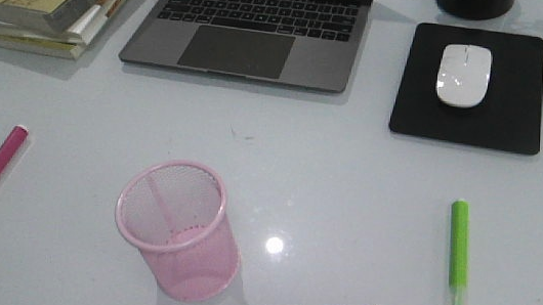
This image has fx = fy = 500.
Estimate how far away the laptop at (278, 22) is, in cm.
71.8
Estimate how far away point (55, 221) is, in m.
0.525
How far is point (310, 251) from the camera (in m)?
0.489
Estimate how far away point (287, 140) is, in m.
0.575
